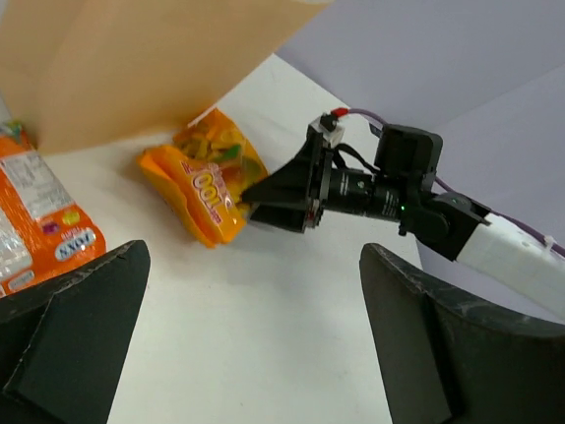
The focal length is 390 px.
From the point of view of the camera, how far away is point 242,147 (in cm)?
46.7

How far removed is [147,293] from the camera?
16.23 inches

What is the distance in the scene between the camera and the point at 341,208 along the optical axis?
0.48m

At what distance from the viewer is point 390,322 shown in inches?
4.50

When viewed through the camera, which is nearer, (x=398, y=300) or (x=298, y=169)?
(x=398, y=300)

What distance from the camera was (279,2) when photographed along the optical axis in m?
0.30

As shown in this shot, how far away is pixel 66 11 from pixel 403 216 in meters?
0.38

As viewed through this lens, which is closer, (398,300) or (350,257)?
(398,300)

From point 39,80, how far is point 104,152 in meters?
0.13

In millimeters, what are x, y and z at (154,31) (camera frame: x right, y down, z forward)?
(-91, -128, 267)

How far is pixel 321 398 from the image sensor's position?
0.54 m

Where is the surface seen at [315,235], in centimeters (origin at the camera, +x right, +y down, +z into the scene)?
(5.5, 4.0, 65.6)

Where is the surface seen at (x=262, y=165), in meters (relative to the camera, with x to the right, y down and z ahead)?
(-0.026, -0.058, 0.488)

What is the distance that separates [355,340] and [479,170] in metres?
0.54

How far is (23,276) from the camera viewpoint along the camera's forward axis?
1.032 ft

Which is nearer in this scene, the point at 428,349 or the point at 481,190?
the point at 428,349

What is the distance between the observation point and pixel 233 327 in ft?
1.57

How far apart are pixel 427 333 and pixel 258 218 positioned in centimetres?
44.2

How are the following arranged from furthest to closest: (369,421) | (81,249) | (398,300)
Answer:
(369,421) > (81,249) > (398,300)

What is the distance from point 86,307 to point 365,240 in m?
0.70

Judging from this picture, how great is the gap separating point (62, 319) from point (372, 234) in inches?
29.02

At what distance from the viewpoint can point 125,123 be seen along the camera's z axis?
1.329ft

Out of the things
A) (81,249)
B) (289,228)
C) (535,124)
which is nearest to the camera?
(81,249)
